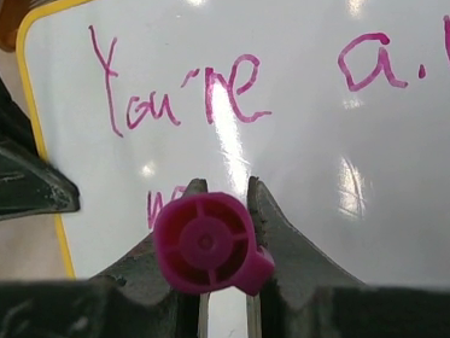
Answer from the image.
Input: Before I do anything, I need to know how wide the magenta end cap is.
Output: 1.6 centimetres.
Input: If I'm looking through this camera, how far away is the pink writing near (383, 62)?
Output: 17.3 centimetres.
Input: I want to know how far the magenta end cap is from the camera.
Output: 7.7 centimetres.
